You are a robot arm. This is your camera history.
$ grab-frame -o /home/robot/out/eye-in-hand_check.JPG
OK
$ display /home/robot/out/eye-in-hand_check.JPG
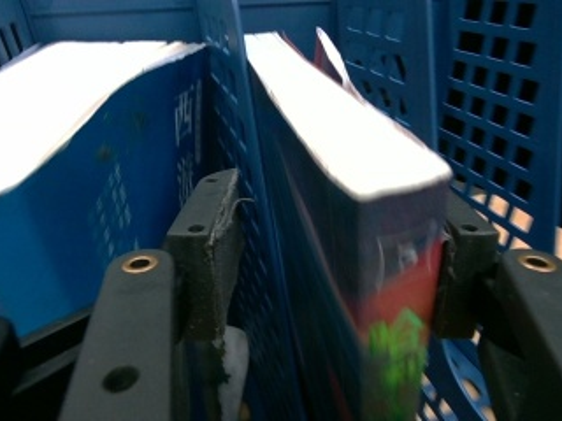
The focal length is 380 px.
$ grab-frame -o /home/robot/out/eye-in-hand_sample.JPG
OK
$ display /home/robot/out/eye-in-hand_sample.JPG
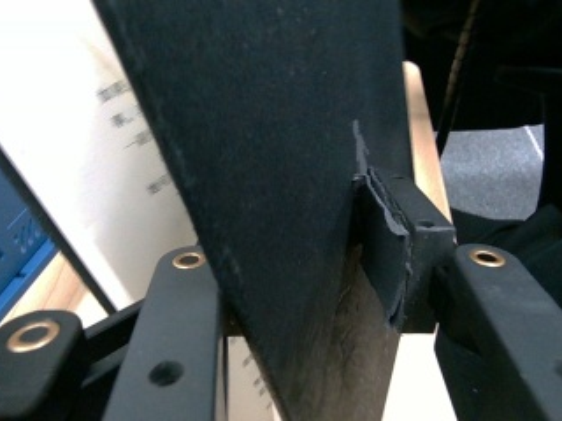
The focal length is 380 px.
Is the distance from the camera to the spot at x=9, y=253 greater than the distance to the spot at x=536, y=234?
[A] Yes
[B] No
B

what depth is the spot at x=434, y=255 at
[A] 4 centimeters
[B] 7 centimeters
B

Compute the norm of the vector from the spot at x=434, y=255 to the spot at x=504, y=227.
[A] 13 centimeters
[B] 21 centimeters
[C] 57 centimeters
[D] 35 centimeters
D

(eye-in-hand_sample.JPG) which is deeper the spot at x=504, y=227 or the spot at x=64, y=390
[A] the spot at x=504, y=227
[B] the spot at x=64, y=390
A

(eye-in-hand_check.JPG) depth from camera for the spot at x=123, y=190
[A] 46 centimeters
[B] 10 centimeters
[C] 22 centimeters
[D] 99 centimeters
B

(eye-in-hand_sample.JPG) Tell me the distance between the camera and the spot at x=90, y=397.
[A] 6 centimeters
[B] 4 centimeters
A

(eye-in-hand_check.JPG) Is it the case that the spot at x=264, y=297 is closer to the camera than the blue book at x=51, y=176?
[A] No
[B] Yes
A

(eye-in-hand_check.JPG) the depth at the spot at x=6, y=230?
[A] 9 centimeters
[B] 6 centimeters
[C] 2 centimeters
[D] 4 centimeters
B

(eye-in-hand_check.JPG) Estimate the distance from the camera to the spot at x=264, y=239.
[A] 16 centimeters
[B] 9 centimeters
A

